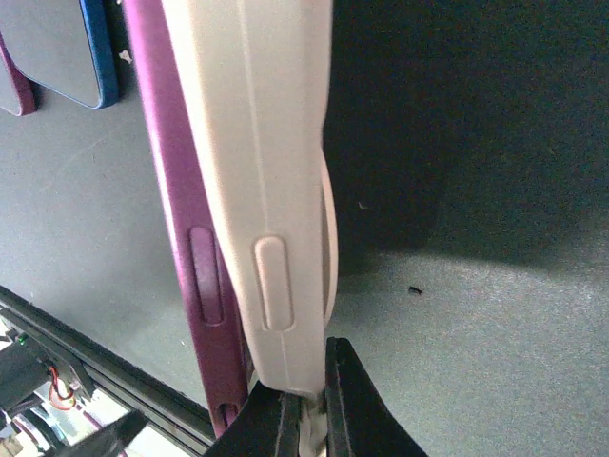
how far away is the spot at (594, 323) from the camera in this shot The spot at (594, 323) sits about 88 mm away.
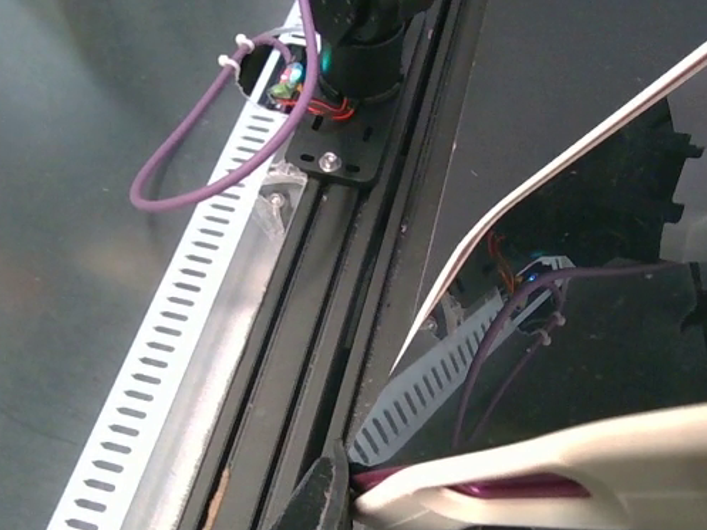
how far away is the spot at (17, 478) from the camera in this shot The spot at (17, 478) sits about 325 mm away.
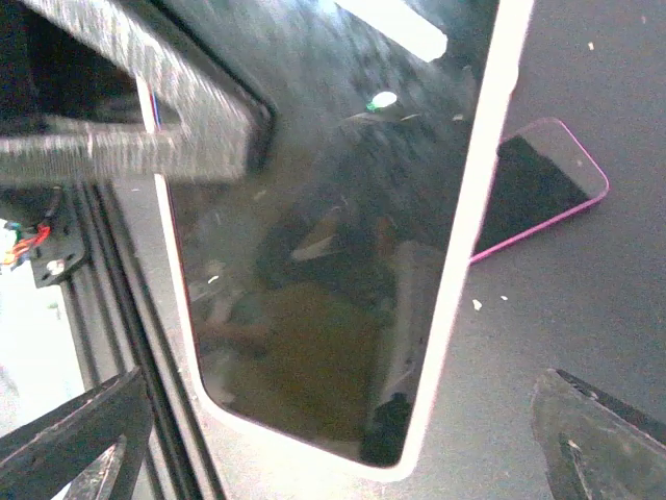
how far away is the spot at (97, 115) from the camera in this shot The spot at (97, 115) sits about 111 mm away.
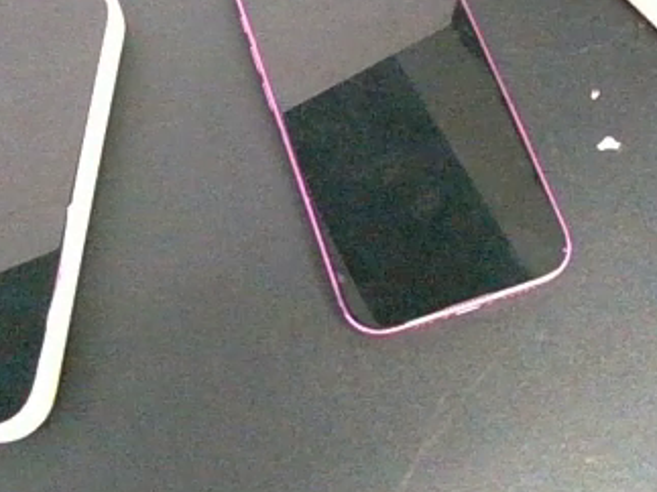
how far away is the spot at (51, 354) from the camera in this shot The spot at (51, 354) sits about 226 mm away.
